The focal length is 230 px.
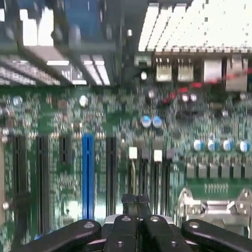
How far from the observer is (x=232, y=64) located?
177 millimetres

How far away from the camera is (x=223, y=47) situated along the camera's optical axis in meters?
0.154

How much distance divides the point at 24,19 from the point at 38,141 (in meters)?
0.126

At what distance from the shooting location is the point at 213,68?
0.178m

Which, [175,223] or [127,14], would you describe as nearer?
[127,14]

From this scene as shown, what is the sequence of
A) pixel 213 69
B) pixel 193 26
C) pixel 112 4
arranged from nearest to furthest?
1. pixel 112 4
2. pixel 193 26
3. pixel 213 69

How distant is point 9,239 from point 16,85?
14.2 centimetres

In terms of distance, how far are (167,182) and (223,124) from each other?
7.3cm

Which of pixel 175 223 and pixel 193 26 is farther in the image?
pixel 175 223

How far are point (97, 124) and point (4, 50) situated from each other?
114mm

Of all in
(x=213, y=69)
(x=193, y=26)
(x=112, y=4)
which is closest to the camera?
(x=112, y=4)

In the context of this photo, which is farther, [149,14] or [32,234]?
[32,234]

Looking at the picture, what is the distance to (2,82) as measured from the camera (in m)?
0.184

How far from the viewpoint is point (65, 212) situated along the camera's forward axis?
20.7 centimetres

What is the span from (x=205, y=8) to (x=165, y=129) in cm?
12.0

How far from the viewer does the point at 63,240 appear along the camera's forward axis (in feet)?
0.282

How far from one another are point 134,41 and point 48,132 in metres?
0.114

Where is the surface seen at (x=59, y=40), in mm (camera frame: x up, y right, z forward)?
(36, -28, 97)

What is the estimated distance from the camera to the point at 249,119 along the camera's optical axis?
0.208m

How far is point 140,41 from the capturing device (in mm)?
144

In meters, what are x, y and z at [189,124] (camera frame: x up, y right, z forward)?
(0.001, 0.057, 0.207)

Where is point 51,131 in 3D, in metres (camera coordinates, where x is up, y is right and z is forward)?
(-0.005, -0.067, 0.205)

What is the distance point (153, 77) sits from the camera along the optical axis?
19.7 cm
